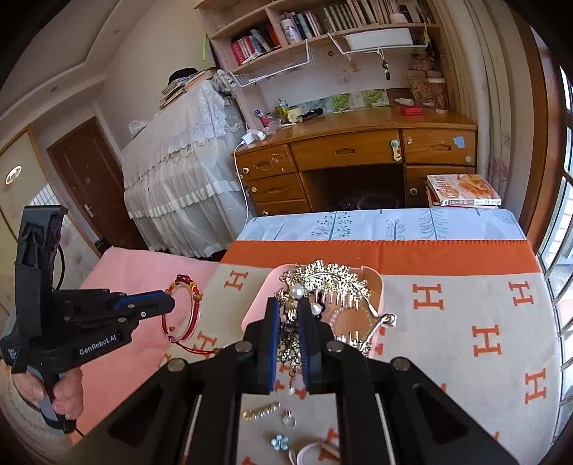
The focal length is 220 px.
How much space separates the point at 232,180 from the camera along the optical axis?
1236mm

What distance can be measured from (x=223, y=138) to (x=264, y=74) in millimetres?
529

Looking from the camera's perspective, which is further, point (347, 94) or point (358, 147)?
point (347, 94)

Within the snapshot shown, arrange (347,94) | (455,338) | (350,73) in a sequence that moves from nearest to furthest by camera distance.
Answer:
(455,338) < (350,73) < (347,94)

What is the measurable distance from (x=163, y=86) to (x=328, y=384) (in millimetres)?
2166

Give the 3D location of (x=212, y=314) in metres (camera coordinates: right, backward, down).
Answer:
(-0.141, -0.380, 0.127)

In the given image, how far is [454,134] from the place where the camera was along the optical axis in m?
0.570

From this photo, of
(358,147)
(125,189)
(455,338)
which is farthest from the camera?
(125,189)

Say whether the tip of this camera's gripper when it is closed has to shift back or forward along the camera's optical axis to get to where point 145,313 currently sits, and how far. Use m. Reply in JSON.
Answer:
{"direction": "forward", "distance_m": 0.026}

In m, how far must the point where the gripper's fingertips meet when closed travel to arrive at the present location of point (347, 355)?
0.061

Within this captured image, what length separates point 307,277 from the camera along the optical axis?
14.1cm

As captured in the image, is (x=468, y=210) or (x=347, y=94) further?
(x=347, y=94)

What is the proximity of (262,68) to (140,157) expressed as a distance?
1.245 meters

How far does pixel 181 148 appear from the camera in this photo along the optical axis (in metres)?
1.163

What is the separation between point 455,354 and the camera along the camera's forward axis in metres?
0.185

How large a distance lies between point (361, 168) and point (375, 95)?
1.761 ft

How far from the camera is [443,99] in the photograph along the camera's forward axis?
62.5cm

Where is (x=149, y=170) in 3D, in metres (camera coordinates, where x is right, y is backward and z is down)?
(-1.097, -1.414, -0.603)

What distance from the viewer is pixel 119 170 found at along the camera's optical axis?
2.355 m

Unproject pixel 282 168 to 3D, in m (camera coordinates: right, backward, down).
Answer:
(-0.026, -1.029, -0.385)

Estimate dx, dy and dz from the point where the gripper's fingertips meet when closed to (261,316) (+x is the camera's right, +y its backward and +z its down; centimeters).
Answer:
(-3.9, -18.7, 6.8)

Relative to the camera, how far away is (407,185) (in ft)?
2.713

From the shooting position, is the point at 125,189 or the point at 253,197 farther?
the point at 125,189

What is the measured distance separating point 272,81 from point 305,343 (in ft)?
5.097

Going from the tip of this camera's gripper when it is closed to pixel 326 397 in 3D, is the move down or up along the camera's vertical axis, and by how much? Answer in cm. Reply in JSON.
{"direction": "down", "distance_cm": 14.5}

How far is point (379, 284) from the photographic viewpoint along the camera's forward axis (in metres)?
0.266

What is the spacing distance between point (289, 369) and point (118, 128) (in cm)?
322.7
